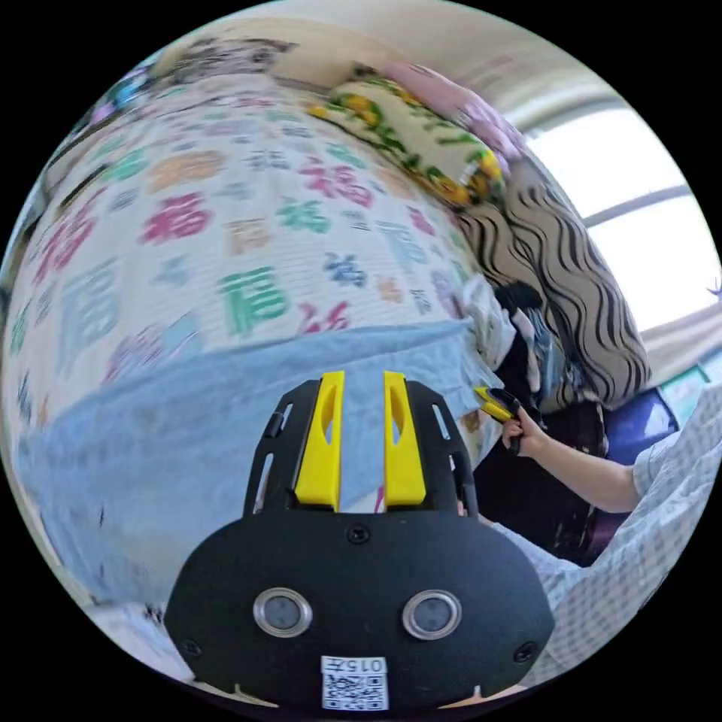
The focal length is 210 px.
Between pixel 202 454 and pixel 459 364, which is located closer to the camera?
pixel 202 454

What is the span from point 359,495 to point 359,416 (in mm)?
137

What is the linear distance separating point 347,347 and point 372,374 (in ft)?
0.21

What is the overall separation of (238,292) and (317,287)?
0.445 ft

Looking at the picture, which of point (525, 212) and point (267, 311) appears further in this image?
point (525, 212)

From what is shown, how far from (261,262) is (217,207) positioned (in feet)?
0.56

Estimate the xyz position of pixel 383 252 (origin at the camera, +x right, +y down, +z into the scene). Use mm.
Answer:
(50, -282, 468)

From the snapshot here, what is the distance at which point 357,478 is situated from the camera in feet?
1.03

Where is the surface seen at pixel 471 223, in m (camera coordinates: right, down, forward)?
(0.529, -0.709, 0.812)

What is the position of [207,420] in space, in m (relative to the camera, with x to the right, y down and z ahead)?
(-0.207, 0.069, 0.230)

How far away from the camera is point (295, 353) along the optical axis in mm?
311

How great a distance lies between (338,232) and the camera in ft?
1.32

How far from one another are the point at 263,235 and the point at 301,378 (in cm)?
27.3

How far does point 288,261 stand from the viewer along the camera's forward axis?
333 mm

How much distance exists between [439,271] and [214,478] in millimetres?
734

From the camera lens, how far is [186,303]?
0.773ft

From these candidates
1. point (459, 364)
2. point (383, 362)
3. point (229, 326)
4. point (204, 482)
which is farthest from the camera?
point (459, 364)

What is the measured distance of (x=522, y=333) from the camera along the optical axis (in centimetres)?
55.4

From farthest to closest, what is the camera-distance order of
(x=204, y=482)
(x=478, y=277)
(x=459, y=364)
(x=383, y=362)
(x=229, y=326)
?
(x=478, y=277), (x=459, y=364), (x=383, y=362), (x=229, y=326), (x=204, y=482)

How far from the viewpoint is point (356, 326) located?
37.6cm

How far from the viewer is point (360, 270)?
0.41 meters

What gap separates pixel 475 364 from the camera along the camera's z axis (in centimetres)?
59.3
